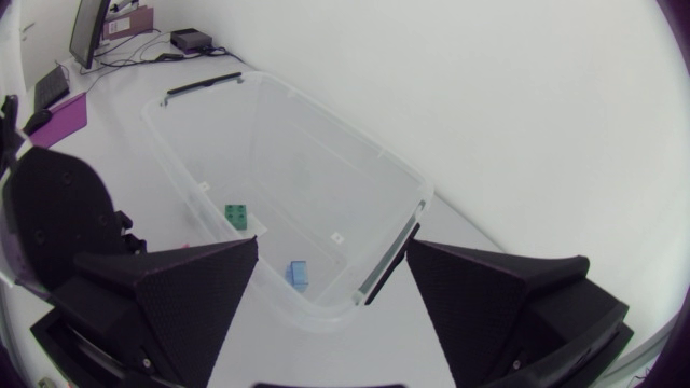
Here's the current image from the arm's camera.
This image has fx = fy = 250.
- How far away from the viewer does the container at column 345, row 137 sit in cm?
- I'd say 27.7 cm.
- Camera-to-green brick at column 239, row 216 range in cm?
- I'd estimate 32.1 cm.
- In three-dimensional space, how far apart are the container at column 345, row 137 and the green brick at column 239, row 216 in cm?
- roughly 18.0 cm
